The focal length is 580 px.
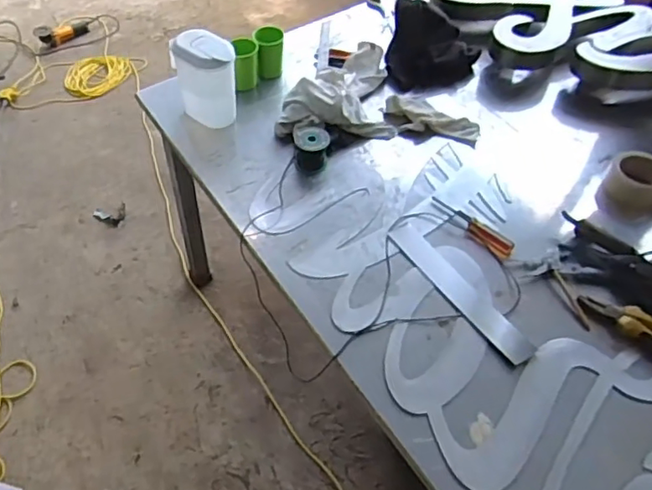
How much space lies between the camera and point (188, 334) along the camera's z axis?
5.945ft

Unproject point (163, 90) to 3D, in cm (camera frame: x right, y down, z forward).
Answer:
(-38.4, -36.3, 128.0)

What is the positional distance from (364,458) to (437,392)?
2.604 feet

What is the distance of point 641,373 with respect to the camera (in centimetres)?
97.8

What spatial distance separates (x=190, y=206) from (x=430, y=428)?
980 millimetres

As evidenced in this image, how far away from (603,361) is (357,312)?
0.378m

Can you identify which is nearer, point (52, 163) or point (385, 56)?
point (385, 56)

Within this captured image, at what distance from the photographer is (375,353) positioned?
3.144ft

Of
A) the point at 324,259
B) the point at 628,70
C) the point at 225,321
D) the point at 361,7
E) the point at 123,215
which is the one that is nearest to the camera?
the point at 324,259

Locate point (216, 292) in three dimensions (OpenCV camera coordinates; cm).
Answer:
(-37.8, 15.6, 193.0)

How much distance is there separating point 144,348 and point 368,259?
1.000m

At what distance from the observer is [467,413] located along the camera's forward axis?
0.915m

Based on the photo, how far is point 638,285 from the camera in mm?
1057

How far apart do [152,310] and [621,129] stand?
1.420m

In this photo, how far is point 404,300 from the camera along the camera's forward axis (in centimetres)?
102.2

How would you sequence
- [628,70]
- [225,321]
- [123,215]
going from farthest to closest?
[123,215], [225,321], [628,70]

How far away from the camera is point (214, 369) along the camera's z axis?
68.52 inches

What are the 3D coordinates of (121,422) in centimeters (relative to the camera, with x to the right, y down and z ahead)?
(-60.0, 51.1, 164.8)

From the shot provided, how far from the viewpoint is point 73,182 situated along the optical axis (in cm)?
215.2

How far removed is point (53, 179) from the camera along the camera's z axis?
85.26 inches

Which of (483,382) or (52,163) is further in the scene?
(52,163)

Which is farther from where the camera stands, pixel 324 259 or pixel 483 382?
pixel 324 259

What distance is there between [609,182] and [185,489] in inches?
48.93
